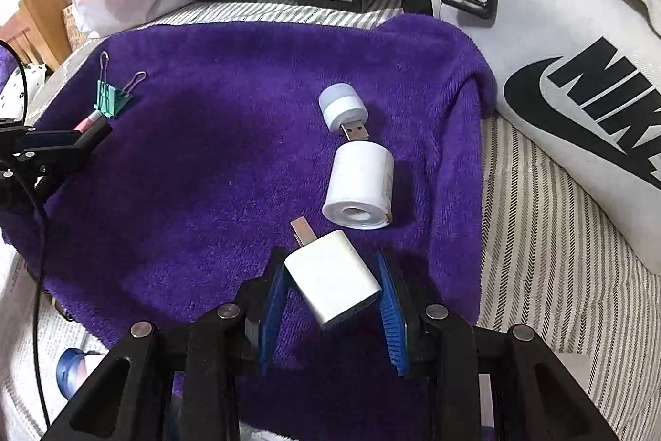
Pushing a blind up over this picture from the bottom, which disappears first: the white plug adapter seen at (x=332, y=275) or the teal binder clip seen at (x=110, y=100)?
a) the teal binder clip
b) the white plug adapter
b
In a mirrored copy of this image, which would be further left, the small USB lamp seen at (x=341, y=108) or the teal binder clip seen at (x=110, y=100)?
a) the teal binder clip
b) the small USB lamp
b
If the small USB lamp seen at (x=341, y=108) and the teal binder clip seen at (x=110, y=100) traded places in a tray, with the teal binder clip seen at (x=110, y=100) moving to where the small USB lamp seen at (x=341, y=108) is, which way in the image would the teal binder clip seen at (x=110, y=100) move, right or left?
a) left
b) right
b
A time-of-flight sensor at the camera times light round trips. Which gives the shorter round trip: the white plug adapter seen at (x=332, y=275) or the small USB lamp seen at (x=341, y=108)?
a) the small USB lamp
b) the white plug adapter
b
To get the purple towel seen at (x=211, y=166) out of the picture by the longest sideways route, do I slide it left or right?
a) left
b) right
b
